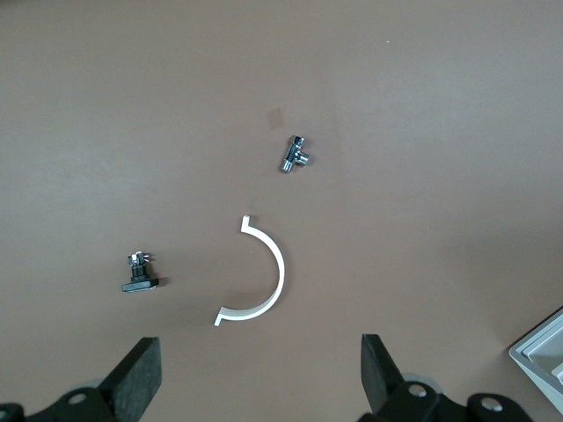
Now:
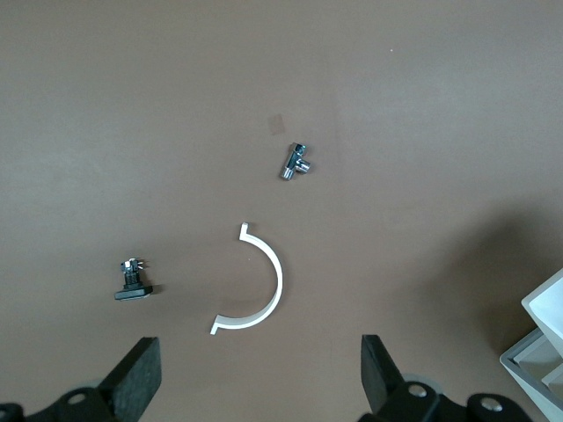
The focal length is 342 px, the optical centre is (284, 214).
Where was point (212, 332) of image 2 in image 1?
[216, 324]
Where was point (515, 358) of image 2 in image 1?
[526, 351]
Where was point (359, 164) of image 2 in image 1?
[358, 155]
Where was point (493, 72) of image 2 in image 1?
[491, 59]
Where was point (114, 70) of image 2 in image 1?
[120, 71]
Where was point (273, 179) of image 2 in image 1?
[273, 172]
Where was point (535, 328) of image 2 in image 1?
[547, 319]
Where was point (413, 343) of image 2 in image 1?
[418, 335]
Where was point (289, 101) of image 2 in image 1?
[288, 95]
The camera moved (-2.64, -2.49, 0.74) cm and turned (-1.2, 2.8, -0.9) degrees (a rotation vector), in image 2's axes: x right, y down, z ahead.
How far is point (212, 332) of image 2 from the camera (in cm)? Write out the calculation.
In image 1: (216, 324)
Lens distortion: small
Without the rotation = (216, 324) rotated by (1.2, -2.8, 0.9) degrees = (197, 316)
Parallax in y = 316 - 332 = -16 px
Pixels from centre = 316 - 214 = 102 px
Depth = (focal length · move down - pixels from centre · move ahead) / parallax = (342 · (-2.49) - 102 · 0.74) / (-16) = (-851.58 - 75.48) / (-16) = -927.06 / (-16) = 57.9 cm
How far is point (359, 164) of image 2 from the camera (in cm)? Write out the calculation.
In image 1: (358, 155)
Lens distortion: small
Without the rotation = (358, 155) rotated by (1.2, -2.8, 0.9) degrees = (342, 149)
Parallax in x = 342 - 359 = -17 px
Pixels from centre = 342 - 284 = 58 px
Depth = (focal length · move right - pixels from centre · move ahead) / parallax = (342 · (-2.64) - 58 · 0.74) / (-17) = (-902.88 - 42.92) / (-17) = -945.8 / (-17) = 55.6 cm
